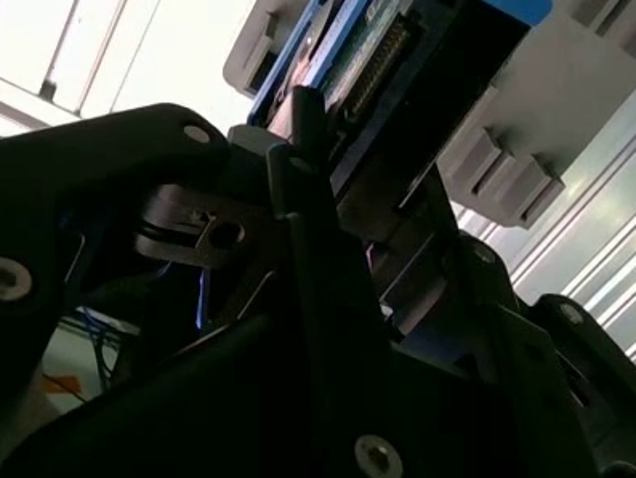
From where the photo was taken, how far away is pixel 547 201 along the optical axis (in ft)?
1.203

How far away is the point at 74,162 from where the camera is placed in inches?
3.56

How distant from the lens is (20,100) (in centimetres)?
36.4

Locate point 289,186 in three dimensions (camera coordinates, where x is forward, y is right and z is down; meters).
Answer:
(0.108, -0.005, -0.009)

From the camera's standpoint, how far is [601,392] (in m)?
0.110

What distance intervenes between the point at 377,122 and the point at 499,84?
24.9cm

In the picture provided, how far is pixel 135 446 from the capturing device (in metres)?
0.065

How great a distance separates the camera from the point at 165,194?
0.340 feet

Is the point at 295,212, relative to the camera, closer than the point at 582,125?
Yes

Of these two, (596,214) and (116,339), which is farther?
(116,339)

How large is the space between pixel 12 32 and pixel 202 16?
0.355 ft

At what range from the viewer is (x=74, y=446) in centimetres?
6.2

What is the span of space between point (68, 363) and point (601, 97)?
1329 millimetres

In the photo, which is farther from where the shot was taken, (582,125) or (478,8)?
(582,125)

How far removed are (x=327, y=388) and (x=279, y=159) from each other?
0.053 meters

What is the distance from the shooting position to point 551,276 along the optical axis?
433 mm

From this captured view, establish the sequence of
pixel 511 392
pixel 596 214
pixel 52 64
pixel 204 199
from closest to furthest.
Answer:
pixel 511 392 < pixel 204 199 < pixel 52 64 < pixel 596 214

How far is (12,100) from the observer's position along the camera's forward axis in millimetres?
364

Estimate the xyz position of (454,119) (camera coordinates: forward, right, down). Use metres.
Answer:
(0.125, 0.027, -0.024)

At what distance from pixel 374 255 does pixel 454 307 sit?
28 mm

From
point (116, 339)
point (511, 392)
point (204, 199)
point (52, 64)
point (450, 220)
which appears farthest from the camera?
point (116, 339)

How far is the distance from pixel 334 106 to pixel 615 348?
0.245ft

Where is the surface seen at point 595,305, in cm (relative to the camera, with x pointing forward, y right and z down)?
(44.7, 19.3, 4.6)
